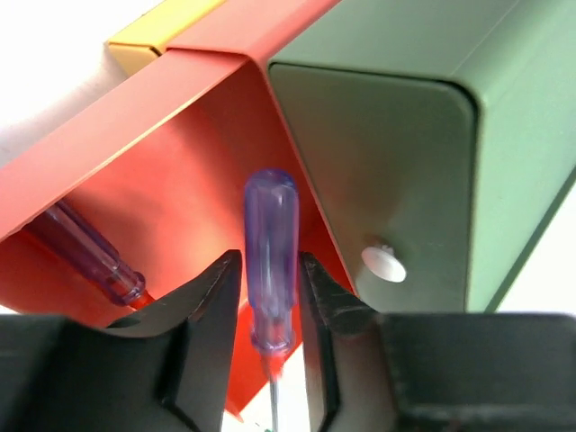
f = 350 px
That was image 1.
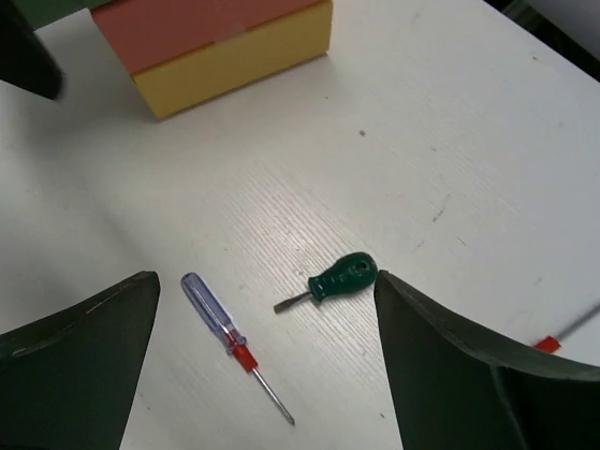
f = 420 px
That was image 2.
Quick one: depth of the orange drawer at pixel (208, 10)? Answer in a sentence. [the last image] Along the camera's viewing axis, the orange drawer at pixel (208, 10) is 34.0 cm out.
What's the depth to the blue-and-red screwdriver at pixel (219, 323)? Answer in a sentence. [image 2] The blue-and-red screwdriver at pixel (219, 323) has a depth from the camera of 36.8 cm.
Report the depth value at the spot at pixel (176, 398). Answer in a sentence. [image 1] The z-distance from the camera to the spot at pixel (176, 398) is 6.6 cm.
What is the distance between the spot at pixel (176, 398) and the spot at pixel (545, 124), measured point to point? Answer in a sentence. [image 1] The vector from the spot at pixel (176, 398) to the spot at pixel (545, 124) has a length of 14.9 cm.
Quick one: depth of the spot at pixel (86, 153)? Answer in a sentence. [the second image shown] From the lens, the spot at pixel (86, 153) is about 43.4 cm away.
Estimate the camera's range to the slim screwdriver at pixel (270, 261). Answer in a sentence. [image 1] The scene depth at the slim screwdriver at pixel (270, 261) is 13.8 cm.
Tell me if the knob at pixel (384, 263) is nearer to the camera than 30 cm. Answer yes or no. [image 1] Yes.
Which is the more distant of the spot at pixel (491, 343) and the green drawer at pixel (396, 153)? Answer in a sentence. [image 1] As for the spot at pixel (491, 343) and the green drawer at pixel (396, 153), the farther away is the green drawer at pixel (396, 153).
